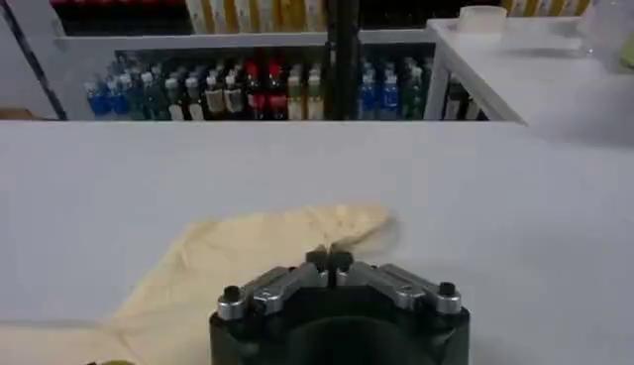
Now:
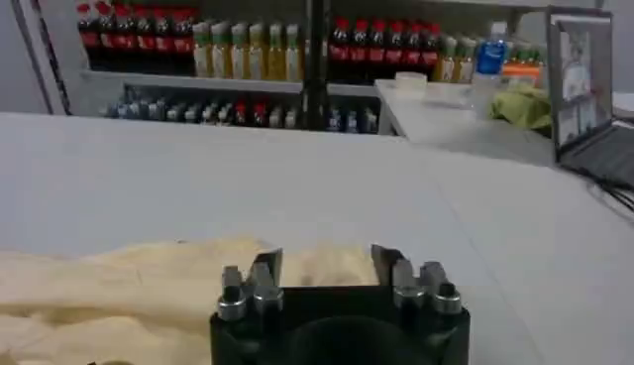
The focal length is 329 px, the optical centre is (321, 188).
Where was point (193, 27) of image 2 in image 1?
out of view
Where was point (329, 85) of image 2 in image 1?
[361, 32]
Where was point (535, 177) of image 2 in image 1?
out of view
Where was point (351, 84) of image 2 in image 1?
[390, 28]
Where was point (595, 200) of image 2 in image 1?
out of view
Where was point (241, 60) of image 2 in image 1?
[247, 7]
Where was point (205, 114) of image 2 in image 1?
[210, 80]
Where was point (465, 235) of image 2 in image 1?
out of view
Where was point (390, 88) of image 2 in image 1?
[453, 32]
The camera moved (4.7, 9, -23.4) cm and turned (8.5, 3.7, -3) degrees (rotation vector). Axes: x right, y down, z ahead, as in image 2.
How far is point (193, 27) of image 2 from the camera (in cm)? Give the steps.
Match in image 1: out of view, so can't triangulate
Depth ~ 125.2 cm
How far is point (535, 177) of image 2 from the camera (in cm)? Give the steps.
Match in image 1: out of view, so can't triangulate
Depth ~ 51.3 cm
